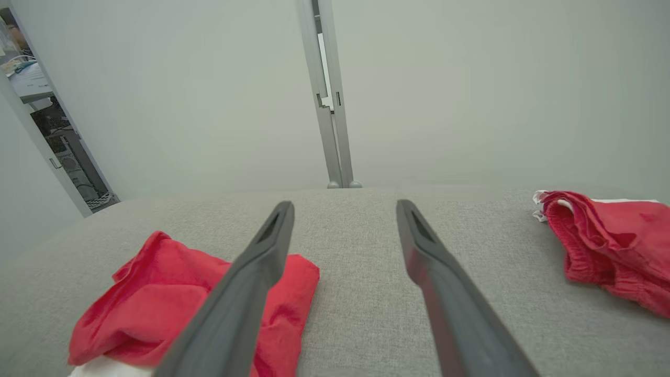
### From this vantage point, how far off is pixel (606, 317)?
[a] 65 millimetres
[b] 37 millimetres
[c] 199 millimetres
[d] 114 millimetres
[c] 199 millimetres

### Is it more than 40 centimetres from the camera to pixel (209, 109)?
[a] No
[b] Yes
[b] Yes

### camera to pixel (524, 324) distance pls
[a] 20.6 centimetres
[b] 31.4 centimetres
[a] 20.6 centimetres

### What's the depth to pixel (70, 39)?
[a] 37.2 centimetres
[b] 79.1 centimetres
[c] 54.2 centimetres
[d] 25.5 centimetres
[b] 79.1 centimetres

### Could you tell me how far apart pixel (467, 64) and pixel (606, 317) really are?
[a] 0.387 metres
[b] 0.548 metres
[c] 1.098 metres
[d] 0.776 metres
[b] 0.548 metres

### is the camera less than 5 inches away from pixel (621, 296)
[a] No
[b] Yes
[a] No

